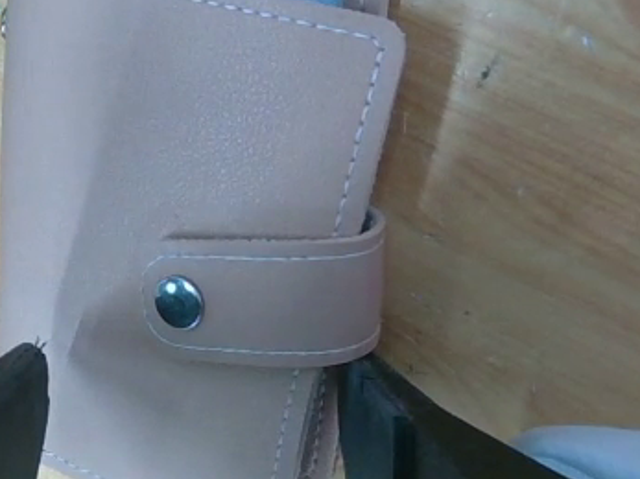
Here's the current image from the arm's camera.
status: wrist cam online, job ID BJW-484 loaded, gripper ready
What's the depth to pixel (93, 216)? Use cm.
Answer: 13.6 cm
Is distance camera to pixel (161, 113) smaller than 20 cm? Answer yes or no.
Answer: Yes
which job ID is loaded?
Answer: BJW-484
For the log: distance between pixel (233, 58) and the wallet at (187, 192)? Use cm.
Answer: 2.3 cm
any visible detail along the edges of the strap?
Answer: Yes, a line of pale stitching runs along its edges.
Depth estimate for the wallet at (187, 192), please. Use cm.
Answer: 12.9 cm
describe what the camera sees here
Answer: A pinkish-beige leather-look wallet or small notebook cover with a snap strap lies on a wooden surface, with dark gripper fingers at the bottom of the view.
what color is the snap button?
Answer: Shiny silver
